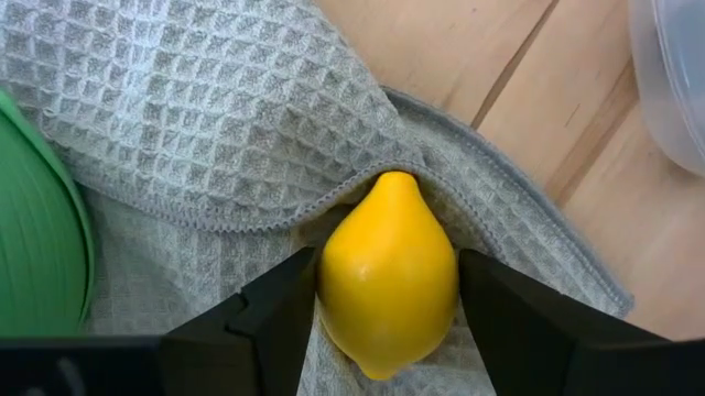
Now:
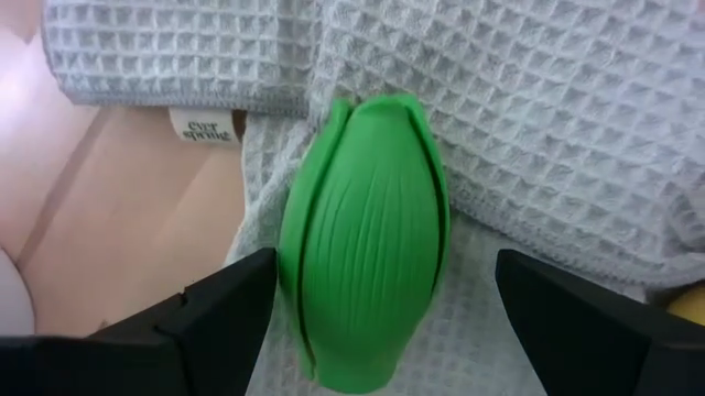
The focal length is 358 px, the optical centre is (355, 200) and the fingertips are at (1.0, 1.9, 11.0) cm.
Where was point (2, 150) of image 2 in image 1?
out of view
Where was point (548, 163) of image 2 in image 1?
[160, 131]
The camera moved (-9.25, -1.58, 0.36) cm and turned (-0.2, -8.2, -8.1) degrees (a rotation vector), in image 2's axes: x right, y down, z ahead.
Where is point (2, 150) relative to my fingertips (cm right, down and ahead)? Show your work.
Match in image 1: out of view, so can't triangulate
Depth by eye ≈ 16.1 cm
Right of the camera ≈ -16.1 cm
Down from the camera ≈ -2.3 cm
Offset = (right, down, depth) - fingertips = (-16.1, -2.3, 16.1) - (1.0, 1.9, 11.0) = (-17.1, -4.2, 5.1) cm
Between the fingers? no
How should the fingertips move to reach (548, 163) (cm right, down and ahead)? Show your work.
Match in image 1: (160, 131)
Lens distortion: small
Without the rotation = (160, 131) rotated by (0.2, 8.2, 8.1) degrees = (232, 112)
Parallax in x = 232 - 548 = -316 px
Pixels from centre = 232 - 355 = -123 px
Depth = (focal length * move right - pixels from centre * move ahead) / parallax = (358 * (-9.25) - (-123) * 0.36) / (-316) = (-3311.5 - (-44.28)) / (-316) = -3267.22 / (-316) = 10.3 cm
Right of the camera = (x - centre x) * depth / focal length = (548 - 355) * 10.3 / 358 = 5.6 cm
Down from the camera = (y - centre y) * depth / focal length = (163 - 200) * 10.3 / 358 = -1.1 cm
Offset = (right, down, depth) - fingertips = (5.6, -1.1, 10.3) - (1.0, 1.9, 11.0) = (4.6, -3.0, -0.7) cm
Between the fingers? no
